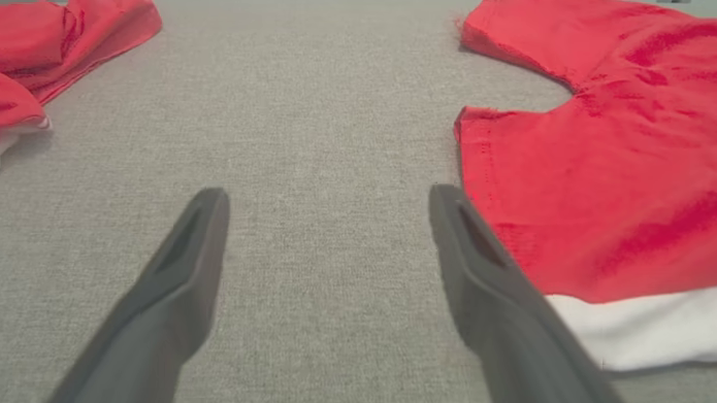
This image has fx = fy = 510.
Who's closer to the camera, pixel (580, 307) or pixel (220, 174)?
Pixel (580, 307).
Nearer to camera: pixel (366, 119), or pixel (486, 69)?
Pixel (366, 119).
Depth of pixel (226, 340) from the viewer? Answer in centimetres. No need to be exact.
20 centimeters.
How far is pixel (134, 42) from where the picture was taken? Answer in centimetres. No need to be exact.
36 centimeters.
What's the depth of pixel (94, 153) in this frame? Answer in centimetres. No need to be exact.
27 centimeters.
